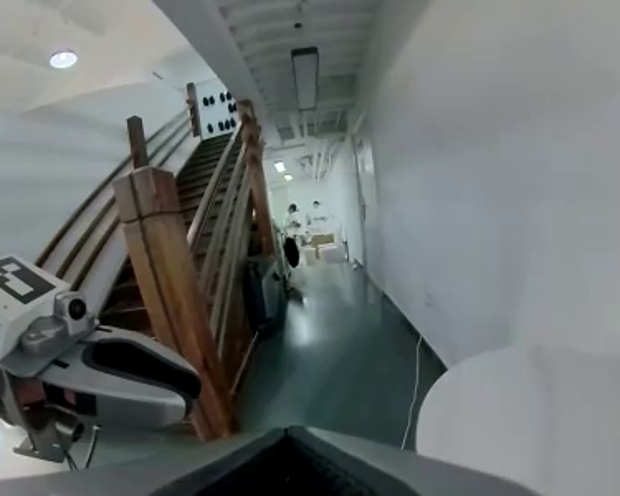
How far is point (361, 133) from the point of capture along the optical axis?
306.7 centimetres

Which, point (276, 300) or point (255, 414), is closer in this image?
point (255, 414)

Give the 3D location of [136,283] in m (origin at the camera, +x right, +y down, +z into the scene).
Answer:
(-1.473, 0.248, 1.827)

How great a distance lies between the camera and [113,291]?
5.958 ft

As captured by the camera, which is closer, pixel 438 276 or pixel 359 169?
pixel 438 276

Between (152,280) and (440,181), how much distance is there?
1478mm

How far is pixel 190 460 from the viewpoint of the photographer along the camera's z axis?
0.180 ft

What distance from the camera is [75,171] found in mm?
1714

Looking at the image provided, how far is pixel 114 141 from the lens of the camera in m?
2.305

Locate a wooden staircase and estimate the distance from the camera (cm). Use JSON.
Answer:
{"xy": [174, 263], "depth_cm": 73.8}

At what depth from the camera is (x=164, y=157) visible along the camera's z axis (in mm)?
3243

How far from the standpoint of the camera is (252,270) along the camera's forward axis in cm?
207.0

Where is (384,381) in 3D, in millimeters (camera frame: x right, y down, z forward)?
(494, 827, 1417)

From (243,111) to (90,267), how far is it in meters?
2.134

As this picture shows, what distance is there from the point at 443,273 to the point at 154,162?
3489mm

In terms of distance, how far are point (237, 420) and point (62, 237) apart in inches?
76.78

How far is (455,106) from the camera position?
1.088 meters

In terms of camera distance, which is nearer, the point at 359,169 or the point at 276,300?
the point at 276,300
